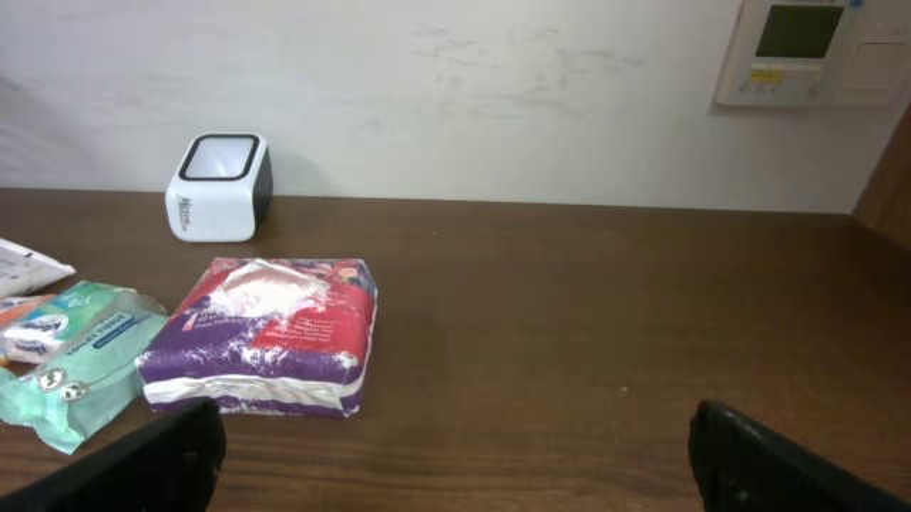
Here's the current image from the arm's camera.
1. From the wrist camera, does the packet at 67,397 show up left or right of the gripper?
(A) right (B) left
B
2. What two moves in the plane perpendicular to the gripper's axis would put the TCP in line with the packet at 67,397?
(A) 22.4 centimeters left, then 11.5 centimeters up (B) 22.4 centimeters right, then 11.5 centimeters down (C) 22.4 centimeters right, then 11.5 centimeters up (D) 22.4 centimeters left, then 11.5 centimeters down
D
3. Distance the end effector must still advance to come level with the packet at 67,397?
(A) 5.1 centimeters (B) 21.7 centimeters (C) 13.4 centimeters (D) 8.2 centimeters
C
